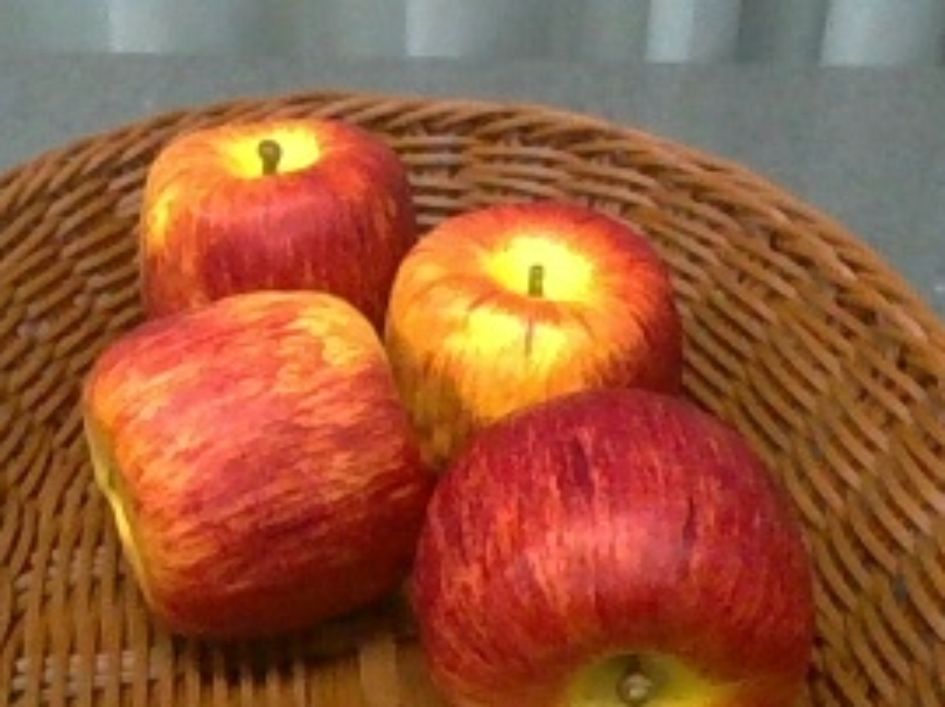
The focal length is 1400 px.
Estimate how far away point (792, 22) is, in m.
0.648
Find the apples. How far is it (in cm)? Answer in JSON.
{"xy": [264, 456], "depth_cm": 25.7}
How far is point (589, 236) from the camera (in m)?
0.308
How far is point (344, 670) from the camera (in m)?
0.285
